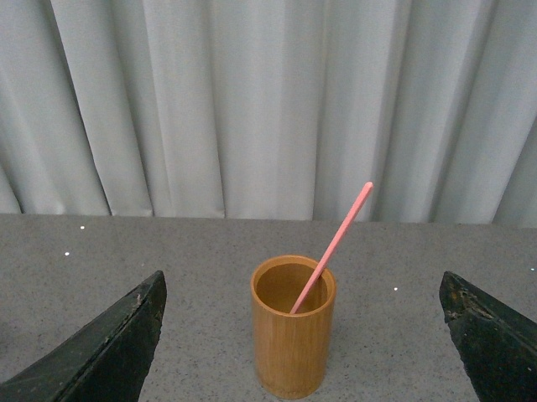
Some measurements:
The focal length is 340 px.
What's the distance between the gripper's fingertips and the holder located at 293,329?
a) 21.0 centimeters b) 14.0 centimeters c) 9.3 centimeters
a)
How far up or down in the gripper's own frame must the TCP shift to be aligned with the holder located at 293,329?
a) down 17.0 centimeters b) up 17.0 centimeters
a)
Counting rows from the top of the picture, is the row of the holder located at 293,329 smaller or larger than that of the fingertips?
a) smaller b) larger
b)
